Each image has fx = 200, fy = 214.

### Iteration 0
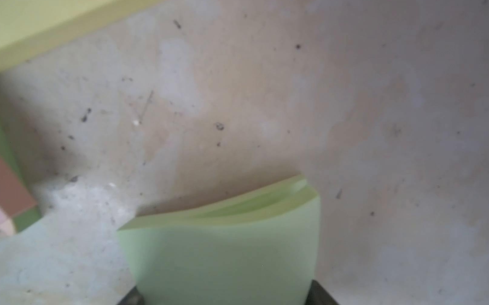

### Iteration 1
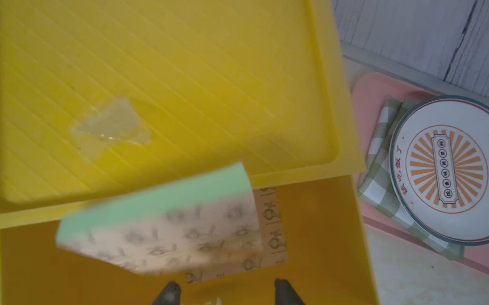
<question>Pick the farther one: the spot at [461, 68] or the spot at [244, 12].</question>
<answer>The spot at [461, 68]</answer>
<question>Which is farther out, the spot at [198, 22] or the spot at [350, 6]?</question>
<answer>The spot at [350, 6]</answer>
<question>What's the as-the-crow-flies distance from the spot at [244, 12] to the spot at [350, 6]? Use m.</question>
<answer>~0.296 m</answer>
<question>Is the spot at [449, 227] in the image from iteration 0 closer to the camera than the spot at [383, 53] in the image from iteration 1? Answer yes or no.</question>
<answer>Yes</answer>
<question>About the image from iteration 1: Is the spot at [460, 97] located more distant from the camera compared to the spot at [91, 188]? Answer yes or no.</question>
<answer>Yes</answer>
